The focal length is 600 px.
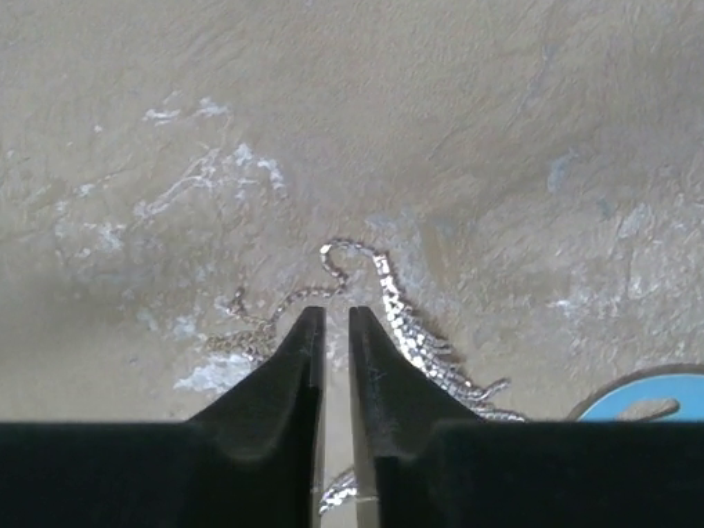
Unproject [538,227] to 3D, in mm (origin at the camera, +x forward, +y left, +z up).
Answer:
(185, -57, 11)

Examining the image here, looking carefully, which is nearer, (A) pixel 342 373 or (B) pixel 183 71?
(B) pixel 183 71

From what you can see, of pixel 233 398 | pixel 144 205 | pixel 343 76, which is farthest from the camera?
pixel 144 205

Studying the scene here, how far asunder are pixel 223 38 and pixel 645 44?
123 millimetres

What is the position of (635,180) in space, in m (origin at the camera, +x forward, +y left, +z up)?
(0.177, -0.083, 0.025)

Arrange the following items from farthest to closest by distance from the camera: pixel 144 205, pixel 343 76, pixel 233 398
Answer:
pixel 144 205 → pixel 343 76 → pixel 233 398

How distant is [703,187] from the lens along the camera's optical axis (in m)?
0.174

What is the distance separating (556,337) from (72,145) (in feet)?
0.568

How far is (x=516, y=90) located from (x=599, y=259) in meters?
0.057

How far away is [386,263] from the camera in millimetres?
196

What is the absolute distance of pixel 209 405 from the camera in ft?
0.279

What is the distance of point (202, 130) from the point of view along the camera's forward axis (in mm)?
193

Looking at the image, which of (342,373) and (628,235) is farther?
(342,373)

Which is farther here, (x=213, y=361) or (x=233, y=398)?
(x=213, y=361)

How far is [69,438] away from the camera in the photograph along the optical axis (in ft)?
0.114

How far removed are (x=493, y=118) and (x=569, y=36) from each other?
30 mm

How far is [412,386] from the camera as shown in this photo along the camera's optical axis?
0.097m

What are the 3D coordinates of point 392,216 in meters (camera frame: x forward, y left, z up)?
(0.191, -0.013, 0.015)

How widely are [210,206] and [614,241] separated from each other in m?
0.129

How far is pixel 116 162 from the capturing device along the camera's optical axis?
0.659 ft

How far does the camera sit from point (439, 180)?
18.6cm

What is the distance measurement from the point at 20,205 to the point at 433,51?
15.3 cm

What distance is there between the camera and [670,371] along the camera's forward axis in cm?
19.1
